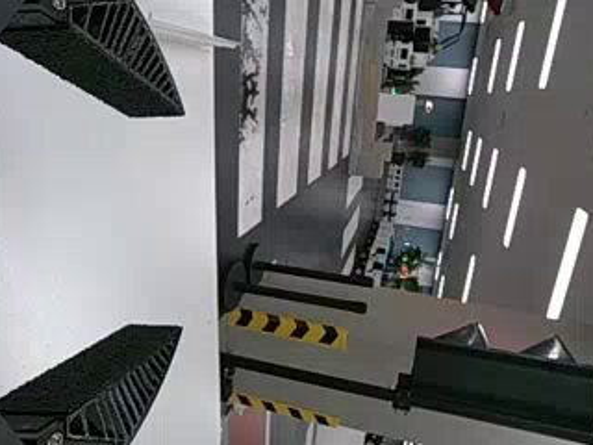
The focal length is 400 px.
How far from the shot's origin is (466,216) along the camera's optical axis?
10.070m

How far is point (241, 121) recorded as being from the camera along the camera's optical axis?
247.1cm

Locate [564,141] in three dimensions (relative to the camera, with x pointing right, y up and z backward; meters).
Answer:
(3.075, 0.928, -4.366)

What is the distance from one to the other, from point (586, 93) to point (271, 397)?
13.854 feet

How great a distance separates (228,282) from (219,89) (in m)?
1.150

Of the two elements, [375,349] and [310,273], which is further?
[310,273]

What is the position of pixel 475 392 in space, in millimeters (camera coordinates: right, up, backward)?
(731, -695, -1587)

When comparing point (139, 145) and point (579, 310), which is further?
point (579, 310)

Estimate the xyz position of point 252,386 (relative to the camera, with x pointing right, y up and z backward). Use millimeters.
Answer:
(-294, -1128, -2787)

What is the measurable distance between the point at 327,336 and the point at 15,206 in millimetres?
2336

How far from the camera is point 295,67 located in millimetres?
3272

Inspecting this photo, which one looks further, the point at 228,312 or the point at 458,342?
the point at 228,312

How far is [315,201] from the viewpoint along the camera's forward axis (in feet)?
15.296

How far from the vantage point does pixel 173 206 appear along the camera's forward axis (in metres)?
0.539

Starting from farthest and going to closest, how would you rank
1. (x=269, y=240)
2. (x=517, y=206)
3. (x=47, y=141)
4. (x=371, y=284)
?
(x=517, y=206)
(x=269, y=240)
(x=371, y=284)
(x=47, y=141)

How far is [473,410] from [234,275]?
5.184 feet

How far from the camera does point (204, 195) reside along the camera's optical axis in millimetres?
610

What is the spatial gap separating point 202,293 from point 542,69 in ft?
21.532

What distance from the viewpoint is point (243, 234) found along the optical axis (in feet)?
9.052

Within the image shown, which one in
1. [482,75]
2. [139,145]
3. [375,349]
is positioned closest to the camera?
[139,145]

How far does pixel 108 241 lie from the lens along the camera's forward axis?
0.435m

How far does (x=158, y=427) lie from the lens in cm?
58.6

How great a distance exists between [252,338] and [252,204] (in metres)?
0.910
